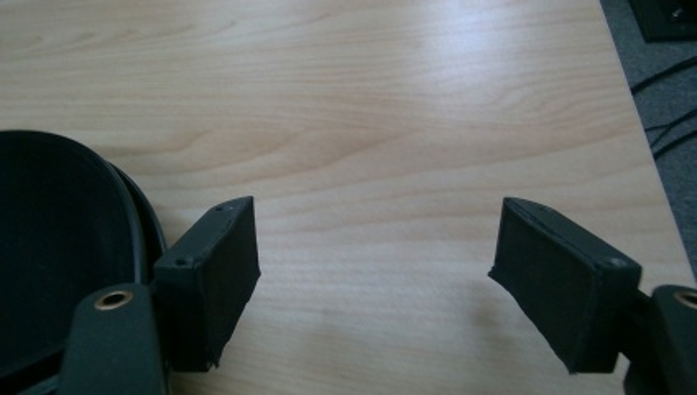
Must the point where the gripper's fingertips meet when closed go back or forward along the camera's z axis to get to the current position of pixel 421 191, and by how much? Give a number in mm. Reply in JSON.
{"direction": "forward", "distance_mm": 35}

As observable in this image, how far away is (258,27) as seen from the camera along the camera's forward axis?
0.756 feet

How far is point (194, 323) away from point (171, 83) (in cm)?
19.1

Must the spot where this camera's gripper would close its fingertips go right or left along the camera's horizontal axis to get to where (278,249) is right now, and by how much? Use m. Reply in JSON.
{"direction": "left", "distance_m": 0.037}

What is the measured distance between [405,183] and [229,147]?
0.091 metres

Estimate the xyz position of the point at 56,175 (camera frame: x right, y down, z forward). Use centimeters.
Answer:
(-11.5, -0.9, 14.1)

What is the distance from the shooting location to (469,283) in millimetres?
125

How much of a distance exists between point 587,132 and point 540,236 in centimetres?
9.5

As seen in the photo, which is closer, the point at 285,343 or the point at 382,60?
the point at 285,343

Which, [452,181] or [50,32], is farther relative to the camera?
[50,32]

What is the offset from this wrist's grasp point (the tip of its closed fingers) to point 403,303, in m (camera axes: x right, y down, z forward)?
(0.011, 0.031, 0.014)

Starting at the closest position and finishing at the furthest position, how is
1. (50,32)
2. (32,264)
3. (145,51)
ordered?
1. (32,264)
2. (145,51)
3. (50,32)

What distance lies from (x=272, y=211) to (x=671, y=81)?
1312 millimetres

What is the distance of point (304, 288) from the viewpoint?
135 millimetres

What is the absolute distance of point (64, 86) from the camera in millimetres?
236

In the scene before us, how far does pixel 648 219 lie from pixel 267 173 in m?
0.151

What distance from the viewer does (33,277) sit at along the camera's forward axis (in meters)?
0.142

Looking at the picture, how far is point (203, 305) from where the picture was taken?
6.8 centimetres

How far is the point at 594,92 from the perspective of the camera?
157 mm

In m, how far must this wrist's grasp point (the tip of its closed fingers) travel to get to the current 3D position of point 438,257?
0.035

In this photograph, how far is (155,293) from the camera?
0.069 m

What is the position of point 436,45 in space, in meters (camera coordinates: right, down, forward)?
(0.047, -0.081, 0.191)

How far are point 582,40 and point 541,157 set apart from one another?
76 millimetres

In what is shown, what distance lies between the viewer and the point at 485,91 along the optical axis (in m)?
0.168

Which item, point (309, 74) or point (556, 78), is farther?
point (309, 74)

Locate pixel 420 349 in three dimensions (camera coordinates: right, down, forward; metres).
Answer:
(0.024, 0.050, 0.117)

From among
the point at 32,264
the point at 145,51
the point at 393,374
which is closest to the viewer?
the point at 393,374
